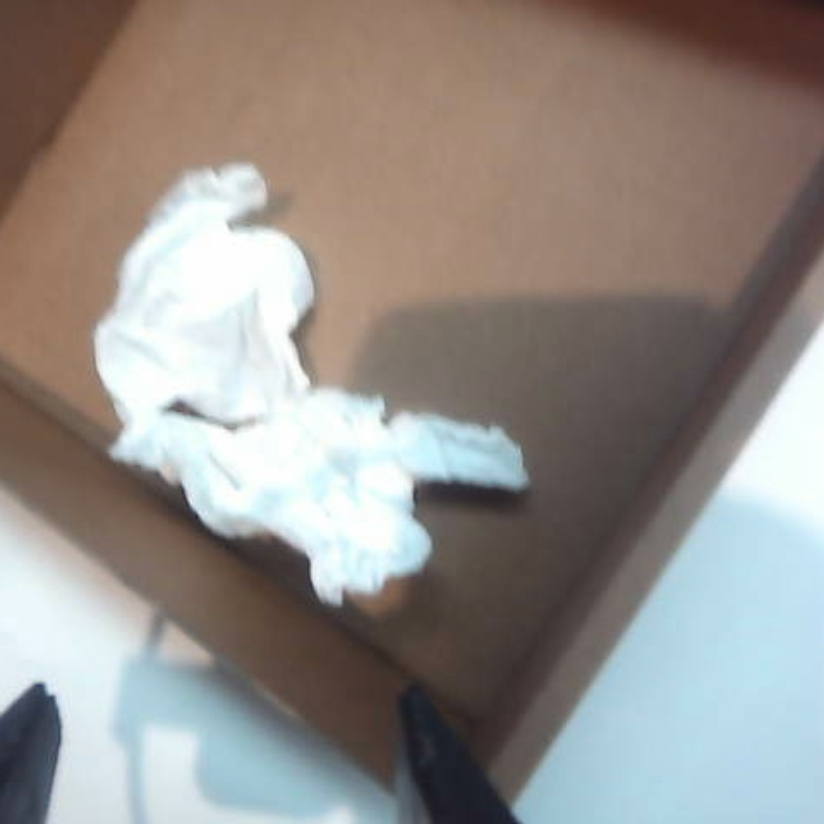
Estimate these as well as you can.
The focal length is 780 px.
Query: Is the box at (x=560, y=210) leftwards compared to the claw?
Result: Nope.
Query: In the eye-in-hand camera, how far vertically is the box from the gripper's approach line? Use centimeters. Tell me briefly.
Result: Target offset 2.5 centimeters up.
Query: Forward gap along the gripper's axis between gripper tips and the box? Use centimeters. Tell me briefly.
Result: 12.2 centimeters along the approach axis.
